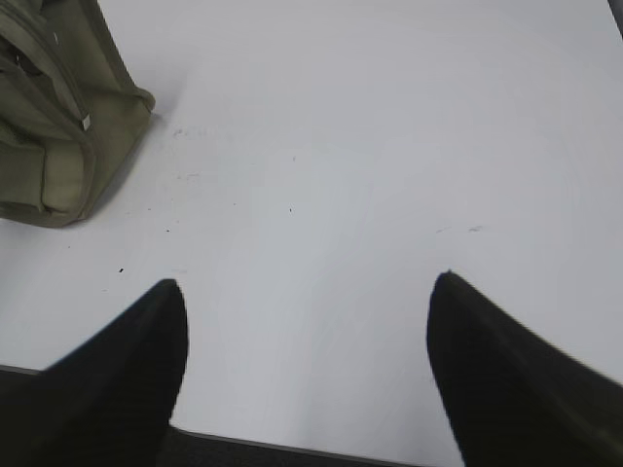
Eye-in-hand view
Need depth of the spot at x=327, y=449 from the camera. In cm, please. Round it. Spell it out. thirty-one centimetres
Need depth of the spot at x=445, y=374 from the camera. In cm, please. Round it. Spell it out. eleven centimetres
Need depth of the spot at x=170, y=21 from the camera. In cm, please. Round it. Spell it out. fifty-six centimetres
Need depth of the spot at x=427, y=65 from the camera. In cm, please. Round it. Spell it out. fifty-one centimetres
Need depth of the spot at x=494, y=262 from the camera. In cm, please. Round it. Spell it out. thirty-eight centimetres
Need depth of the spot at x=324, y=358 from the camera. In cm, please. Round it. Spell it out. thirty-four centimetres
